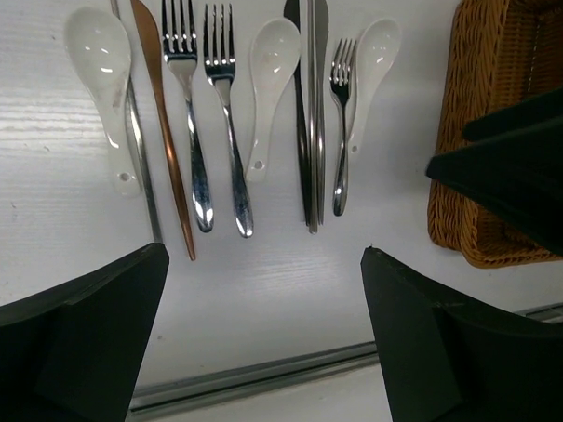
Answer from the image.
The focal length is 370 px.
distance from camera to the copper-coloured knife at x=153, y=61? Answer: About 28.1 cm.
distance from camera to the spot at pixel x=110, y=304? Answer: About 10.2 cm.
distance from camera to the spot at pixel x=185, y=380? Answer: About 34.0 cm.
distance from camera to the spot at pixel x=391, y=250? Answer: About 40.6 cm.
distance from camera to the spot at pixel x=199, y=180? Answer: About 30.9 cm.
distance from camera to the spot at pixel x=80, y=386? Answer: About 8.7 cm.
